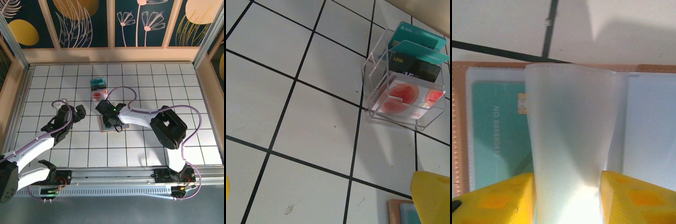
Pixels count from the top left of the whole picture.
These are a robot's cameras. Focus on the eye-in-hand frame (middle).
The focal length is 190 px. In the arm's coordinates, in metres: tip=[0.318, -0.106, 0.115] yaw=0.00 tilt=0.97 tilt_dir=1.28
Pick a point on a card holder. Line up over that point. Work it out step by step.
Card holder: at (404, 95)
Where the gripper would land: (277, 190)
Error right in the picture ~ 0.152 m
Error up in the picture ~ 0.119 m
Picture right, in the arm's axes = (cos(yaw), sin(yaw)) = (cos(0.00), sin(0.00)) = (1.000, 0.000)
Picture up, in the arm's axes = (-sin(yaw), cos(yaw)) = (0.000, 1.000)
Move = error right * picture right + error up * picture up = 0.152 * (1.000, 0.000) + 0.119 * (0.000, 1.000) = (0.152, 0.119) m
Goal = tip + move = (0.318, -0.106) + (0.152, 0.119) = (0.470, 0.013) m
Distance to move = sqrt(0.152**2 + 0.119**2) = 0.193 m
Lined up to begin with (within 0.02 m)? 0.193 >= 0.02, so no
